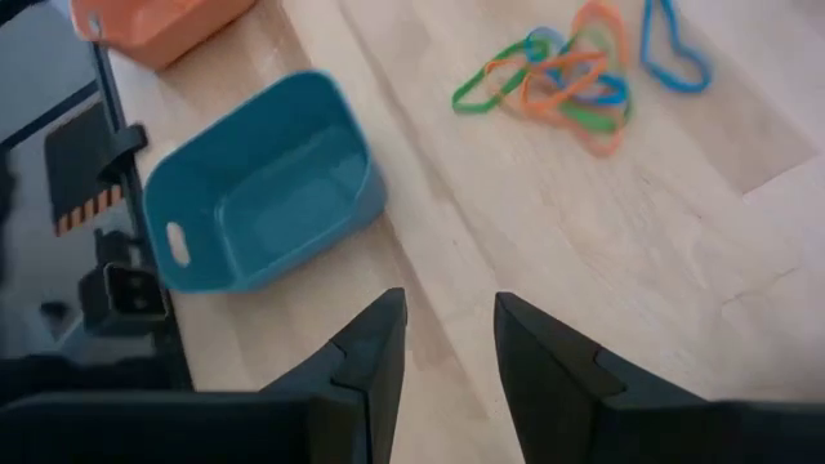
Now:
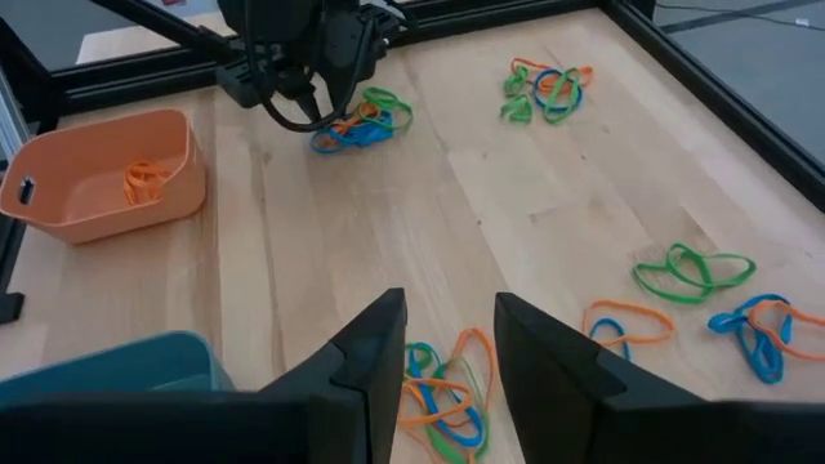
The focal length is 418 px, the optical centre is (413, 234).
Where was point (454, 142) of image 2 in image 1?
out of view
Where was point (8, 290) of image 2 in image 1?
[126, 124]
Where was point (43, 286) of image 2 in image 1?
[153, 112]
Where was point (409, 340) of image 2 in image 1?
[520, 36]
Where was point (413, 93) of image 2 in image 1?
out of view
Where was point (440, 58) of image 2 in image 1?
out of view
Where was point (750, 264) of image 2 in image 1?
out of view
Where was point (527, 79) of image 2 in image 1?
out of view
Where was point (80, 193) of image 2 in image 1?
[141, 23]
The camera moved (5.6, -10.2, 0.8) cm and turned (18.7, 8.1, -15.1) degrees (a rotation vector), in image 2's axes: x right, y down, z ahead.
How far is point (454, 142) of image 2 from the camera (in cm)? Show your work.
In image 1: out of view, so can't triangulate
Estimated depth ≈ 44.7 cm
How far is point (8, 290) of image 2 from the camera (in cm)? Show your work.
In image 1: (126, 124)
Lens distortion: small
With the camera's turn undone = (126, 124) rotated by (-18.7, -8.1, 15.1) degrees = (76, 176)
Disparity in y = 176 - 290 = -114 px
Pixels from centre = 176 - 234 = -58 px
Depth = (focal length * move down - pixels from centre * move ahead) / disparity = (418 * (-10.2) - (-58) * 0.8) / (-114) = (-4263.6 - (-46.4)) / (-114) = -4217.2 / (-114) = 37.0 cm
